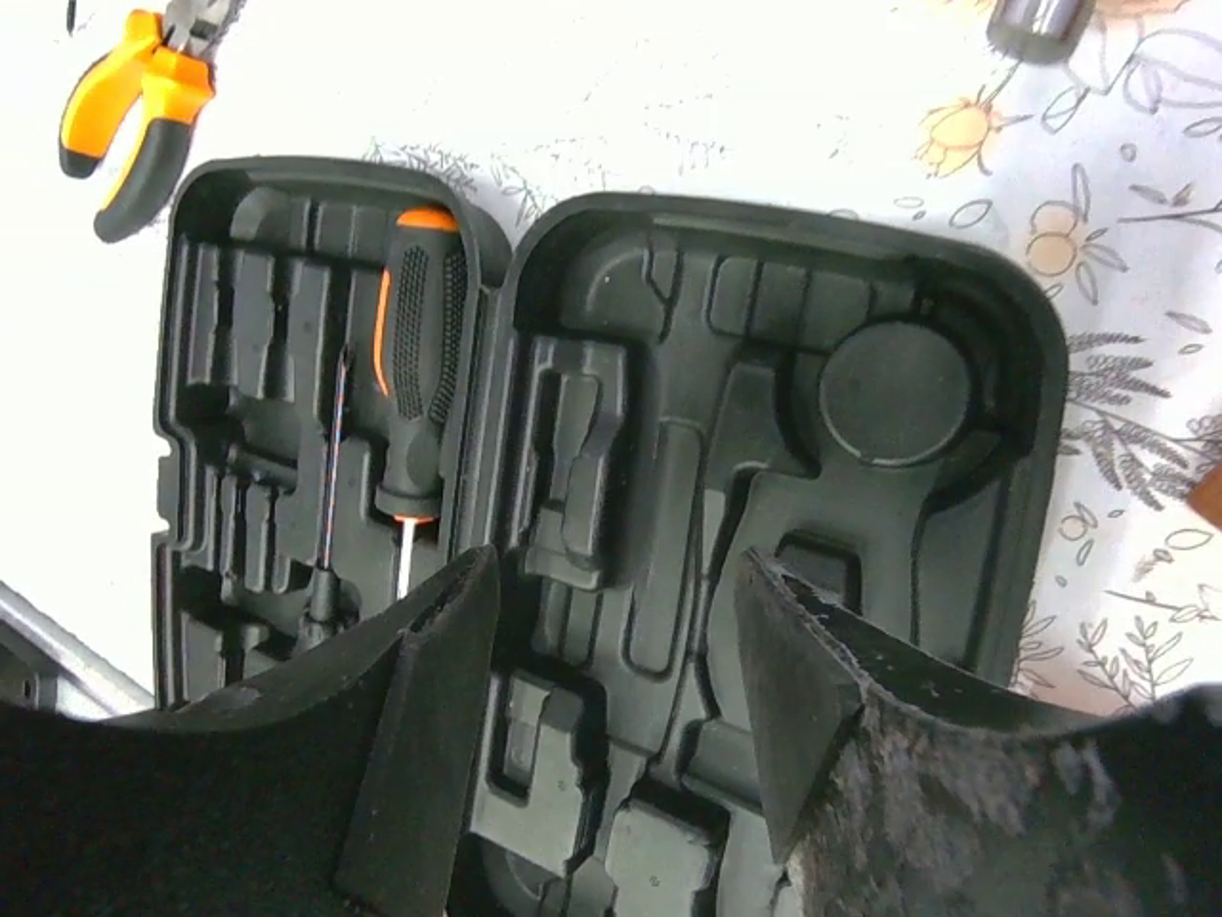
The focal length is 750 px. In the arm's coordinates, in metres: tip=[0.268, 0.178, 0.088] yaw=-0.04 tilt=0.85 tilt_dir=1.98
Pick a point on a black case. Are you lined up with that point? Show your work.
Black case: pixel (701, 381)
Where the gripper would land, going straight down: (719, 509)
Gap right in the image ≈ -0.009 m
Gap up in the image ≈ 0.035 m
Image right, in the arm's axes = (cos(yaw), sin(yaw)) = (cos(-0.04), sin(-0.04)) = (0.999, -0.040)
Image up, in the arm's axes = (-sin(yaw), cos(yaw)) = (0.040, 0.999)
Move = gap right * image right + gap up * image up = -0.009 * (0.999, -0.040) + 0.035 * (0.040, 0.999) = (-0.008, 0.035) m
New position = tip + move = (0.268, 0.178) + (-0.008, 0.035) = (0.260, 0.213) m
Distance to move = sqrt((-0.008)^2 + 0.035^2) = 0.036 m
Lined up (within 0.02 m)? 0.036 >= 0.02, so no
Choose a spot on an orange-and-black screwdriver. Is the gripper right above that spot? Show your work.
Orange-and-black screwdriver: pixel (417, 333)
Where the gripper would land, going straight down: (719, 509)
Gap right in the image ≈ -0.089 m
Gap up in the image ≈ 0.049 m
Image right, in the arm's axes = (cos(yaw), sin(yaw)) = (cos(-0.04), sin(-0.04)) = (0.999, -0.040)
Image up, in the arm's axes = (-sin(yaw), cos(yaw)) = (0.040, 0.999)
Move = gap right * image right + gap up * image up = -0.089 * (0.999, -0.040) + 0.049 * (0.040, 0.999) = (-0.087, 0.053) m
New position = tip + move = (0.268, 0.178) + (-0.087, 0.053) = (0.181, 0.231) m
Distance to move = sqrt((-0.087)^2 + 0.053^2) = 0.102 m
Lined up (within 0.02 m)? 0.102 >= 0.02, so no
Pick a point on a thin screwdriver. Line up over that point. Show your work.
Thin screwdriver: pixel (319, 621)
Where the gripper would land, going straight down: (719, 509)
Gap right in the image ≈ -0.150 m
Gap up in the image ≈ -0.052 m
Image right, in the arm's axes = (cos(yaw), sin(yaw)) = (cos(-0.04), sin(-0.04)) = (0.999, -0.040)
Image up, in the arm's axes = (-sin(yaw), cos(yaw)) = (0.040, 0.999)
Move = gap right * image right + gap up * image up = -0.150 * (0.999, -0.040) + (-0.052) * (0.040, 0.999) = (-0.152, -0.046) m
New position = tip + move = (0.268, 0.178) + (-0.152, -0.046) = (0.116, 0.132) m
Distance to move = sqrt((-0.152)^2 + (-0.046)^2) = 0.159 m
Lined up before the move (within 0.02 m)? 0.159 >= 0.02, so no
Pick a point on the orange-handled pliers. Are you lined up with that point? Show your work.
Orange-handled pliers: pixel (159, 65)
Where the gripper would land, going straight down: (719, 509)
Gap right in the image ≈ -0.224 m
Gap up in the image ≈ 0.155 m
Image right, in the arm's axes = (cos(yaw), sin(yaw)) = (cos(-0.04), sin(-0.04)) = (0.999, -0.040)
Image up, in the arm's axes = (-sin(yaw), cos(yaw)) = (0.040, 0.999)
Move = gap right * image right + gap up * image up = -0.224 * (0.999, -0.040) + 0.155 * (0.040, 0.999) = (-0.218, 0.164) m
New position = tip + move = (0.268, 0.178) + (-0.218, 0.164) = (0.050, 0.342) m
Distance to move = sqrt((-0.218)^2 + 0.164^2) = 0.273 m
Lined up (within 0.02 m)? 0.273 >= 0.02, so no
